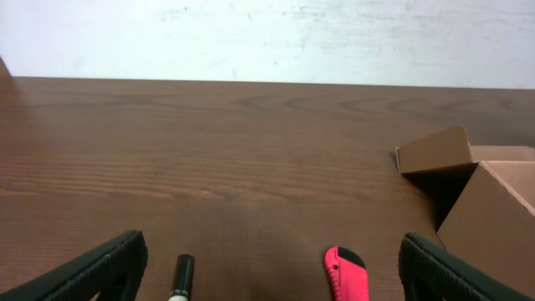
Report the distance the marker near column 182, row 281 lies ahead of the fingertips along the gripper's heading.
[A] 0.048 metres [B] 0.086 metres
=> [B]
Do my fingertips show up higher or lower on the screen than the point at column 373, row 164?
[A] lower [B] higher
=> [A]
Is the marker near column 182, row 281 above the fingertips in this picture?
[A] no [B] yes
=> [A]
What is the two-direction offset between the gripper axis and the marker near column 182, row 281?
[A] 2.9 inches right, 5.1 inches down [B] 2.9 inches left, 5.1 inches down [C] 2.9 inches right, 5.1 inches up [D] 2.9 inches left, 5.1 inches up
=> [B]
